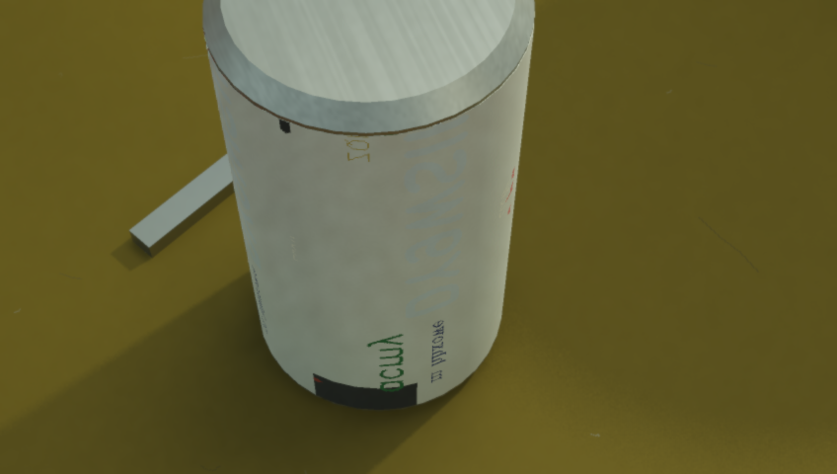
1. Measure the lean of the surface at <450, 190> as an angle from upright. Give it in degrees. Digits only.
0
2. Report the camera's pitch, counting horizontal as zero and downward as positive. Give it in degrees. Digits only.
56
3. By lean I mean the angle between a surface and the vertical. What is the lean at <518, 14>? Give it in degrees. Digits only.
46
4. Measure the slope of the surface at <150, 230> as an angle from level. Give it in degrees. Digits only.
0
